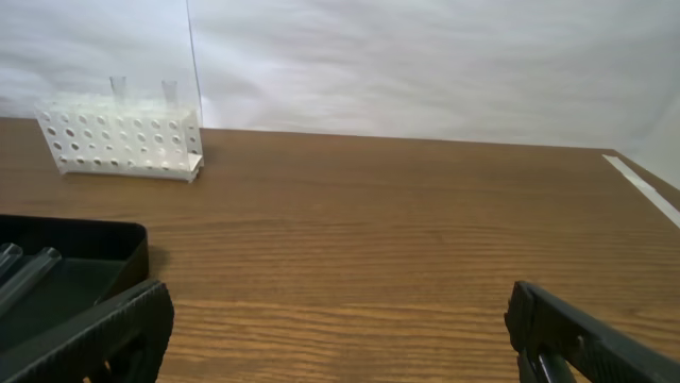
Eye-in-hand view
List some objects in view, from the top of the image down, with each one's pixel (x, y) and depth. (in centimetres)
clear test tube: [118, 84], 46.3 cm
clear test tube: [169, 87], 55.0 cm
white test tube rack: [116, 134], 43.1 cm
clear test tube: [10, 252], 31.8 cm
black plastic tray: [101, 260], 33.0 cm
clear test tube: [32, 272], 30.8 cm

